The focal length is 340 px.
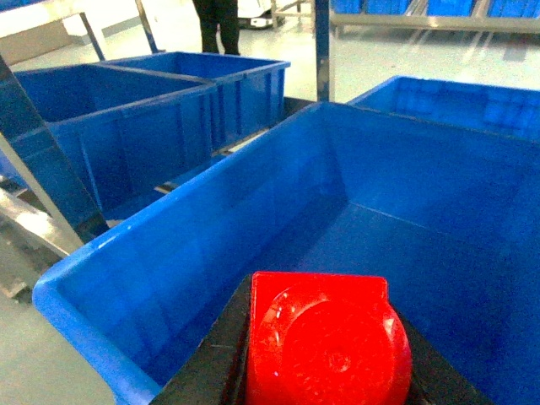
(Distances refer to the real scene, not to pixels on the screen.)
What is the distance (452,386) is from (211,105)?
75.6cm

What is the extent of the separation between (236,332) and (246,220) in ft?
1.148

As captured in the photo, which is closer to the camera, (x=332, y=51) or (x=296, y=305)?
(x=296, y=305)

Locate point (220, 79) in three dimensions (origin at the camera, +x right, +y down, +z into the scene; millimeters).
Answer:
(-114, -287, 733)

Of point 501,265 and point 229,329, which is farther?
point 501,265

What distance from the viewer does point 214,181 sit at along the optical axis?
346 millimetres

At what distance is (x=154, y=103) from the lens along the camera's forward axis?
0.584m

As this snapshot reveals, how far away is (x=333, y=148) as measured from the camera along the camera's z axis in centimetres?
52.2

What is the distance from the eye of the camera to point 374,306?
0.227ft

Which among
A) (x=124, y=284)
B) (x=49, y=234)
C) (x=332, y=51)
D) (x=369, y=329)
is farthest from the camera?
(x=332, y=51)

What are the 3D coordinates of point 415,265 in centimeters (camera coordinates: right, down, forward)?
(19.1, 7.2, 45.3)

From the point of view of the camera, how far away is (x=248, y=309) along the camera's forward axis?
7.8cm

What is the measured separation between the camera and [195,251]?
34.9 cm

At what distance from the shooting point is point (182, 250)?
1.089 ft

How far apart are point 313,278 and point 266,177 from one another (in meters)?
0.357

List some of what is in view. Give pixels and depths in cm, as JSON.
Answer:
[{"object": "red block", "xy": [328, 340], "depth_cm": 6.4}]

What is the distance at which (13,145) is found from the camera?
1.074ft

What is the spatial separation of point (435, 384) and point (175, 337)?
1.100 ft
